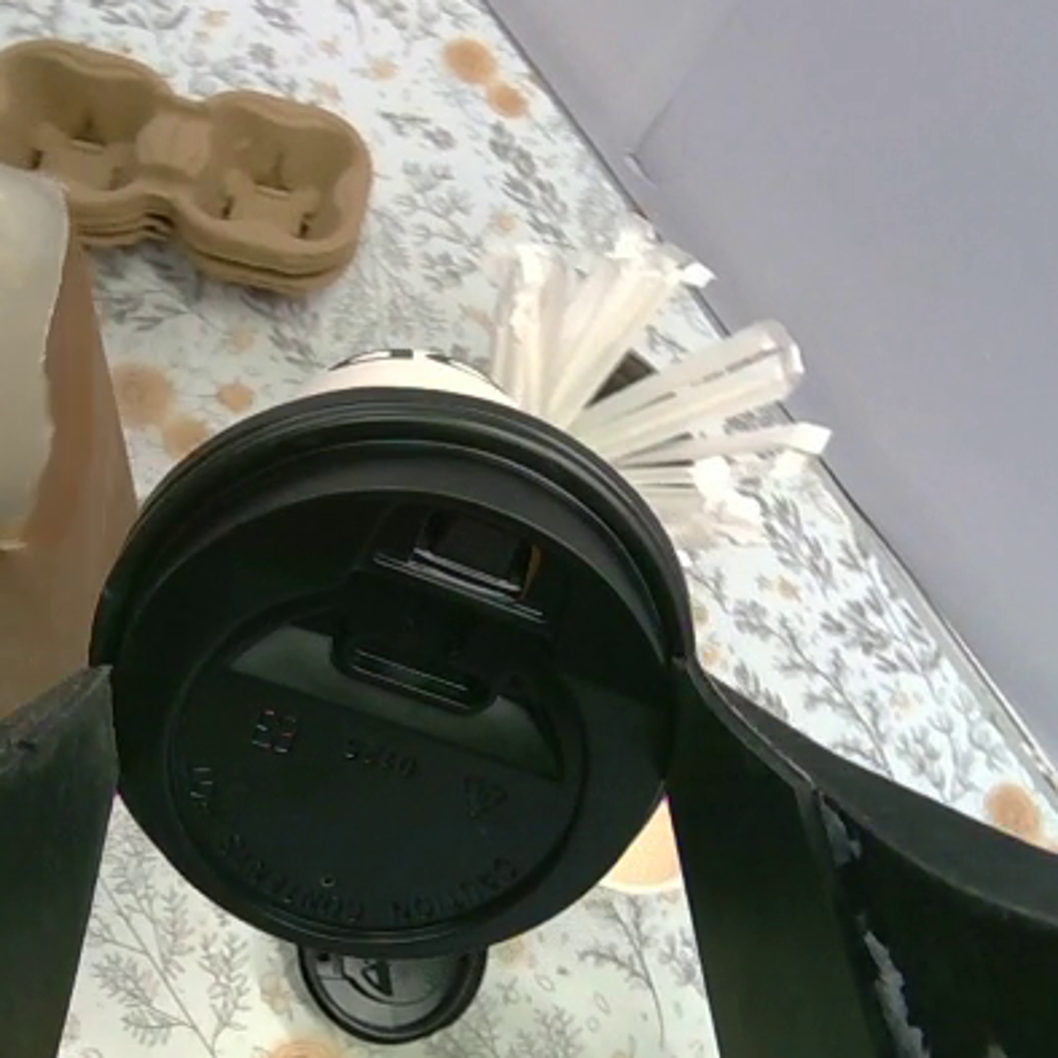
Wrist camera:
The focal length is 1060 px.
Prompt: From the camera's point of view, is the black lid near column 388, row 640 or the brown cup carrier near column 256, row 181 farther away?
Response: the brown cup carrier

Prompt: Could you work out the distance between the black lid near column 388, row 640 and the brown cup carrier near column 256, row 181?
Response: roughly 53.6 centimeters

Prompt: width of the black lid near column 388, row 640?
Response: roughly 7.8 centimeters

